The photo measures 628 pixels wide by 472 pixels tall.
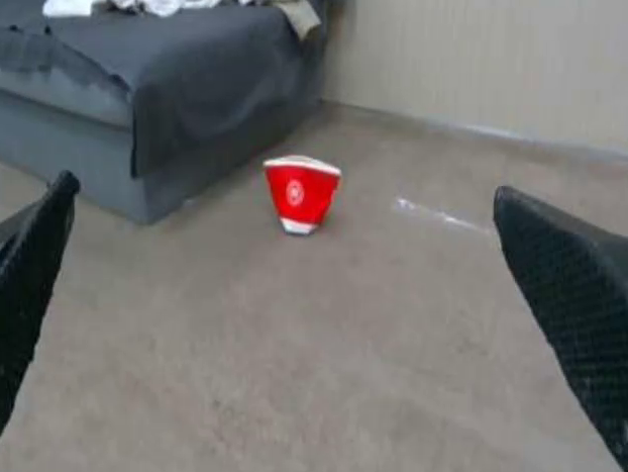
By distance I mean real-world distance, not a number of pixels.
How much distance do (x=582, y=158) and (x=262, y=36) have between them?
2.560 ft

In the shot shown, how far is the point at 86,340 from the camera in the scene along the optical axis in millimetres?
748

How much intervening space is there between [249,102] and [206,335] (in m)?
0.492

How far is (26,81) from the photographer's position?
1019 millimetres

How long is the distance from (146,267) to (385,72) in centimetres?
82.2

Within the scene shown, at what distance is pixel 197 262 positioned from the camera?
0.913 meters

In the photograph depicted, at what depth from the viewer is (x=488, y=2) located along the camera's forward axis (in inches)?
48.93

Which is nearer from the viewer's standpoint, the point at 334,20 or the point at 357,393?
the point at 357,393

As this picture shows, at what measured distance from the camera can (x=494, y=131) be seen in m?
1.331

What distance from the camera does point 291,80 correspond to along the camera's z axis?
1.230 metres

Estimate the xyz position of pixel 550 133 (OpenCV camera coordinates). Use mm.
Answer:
(572, -188, 1273)

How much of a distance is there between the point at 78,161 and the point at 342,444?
30.39 inches

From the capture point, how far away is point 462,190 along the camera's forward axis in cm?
111.1

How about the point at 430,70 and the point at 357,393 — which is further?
the point at 430,70

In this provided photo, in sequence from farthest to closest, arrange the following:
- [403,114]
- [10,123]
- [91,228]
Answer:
1. [403,114]
2. [10,123]
3. [91,228]

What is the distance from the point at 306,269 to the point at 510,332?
333 mm

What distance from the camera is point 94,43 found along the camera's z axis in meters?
0.913

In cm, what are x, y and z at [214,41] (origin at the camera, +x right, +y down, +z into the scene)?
(-20.9, -30.3, 100.0)

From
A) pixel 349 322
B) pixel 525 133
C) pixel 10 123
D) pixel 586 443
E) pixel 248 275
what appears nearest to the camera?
pixel 586 443

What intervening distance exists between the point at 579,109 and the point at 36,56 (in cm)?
123.7

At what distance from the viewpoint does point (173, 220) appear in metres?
1.020

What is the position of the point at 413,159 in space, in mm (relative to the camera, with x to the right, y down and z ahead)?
(237, -141, 1238)
